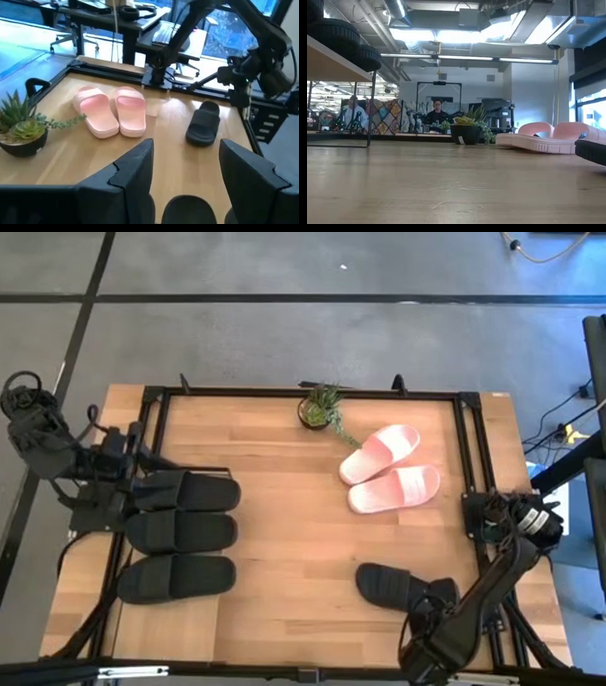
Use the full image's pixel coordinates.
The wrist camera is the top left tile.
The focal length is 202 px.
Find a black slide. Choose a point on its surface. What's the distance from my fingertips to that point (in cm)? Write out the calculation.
Where the fingertips would meet: pixel (188, 149), depth ~ 11.0 cm
Black slide: pixel (186, 210), depth ~ 27.4 cm
Ahead = object depth - fingertip depth = 27.4 - 11.0 = 16.4 cm
Right of the fingertips ~ 1.2 cm
Down from the fingertips ~ 11.3 cm
Straight-line distance = sqrt(ahead**2 + right**2 + down**2) = sqrt(16.4**2 + 1.2**2 + 11.3**2) = 20.0 cm
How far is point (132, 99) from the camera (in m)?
0.693
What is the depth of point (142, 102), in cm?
70.0
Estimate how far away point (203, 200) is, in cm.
29.1
